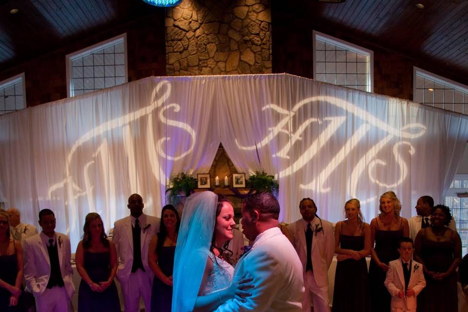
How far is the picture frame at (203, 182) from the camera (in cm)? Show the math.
Endpoints: (203, 173), (203, 188)
True size ≈ 24.6 cm
Size in the image = 188 - 173 = 15 px
Focal length ≈ 480 px
Depth = focal length * true size / size in the image = 480 * 24.6 / 15 = 787.2 cm
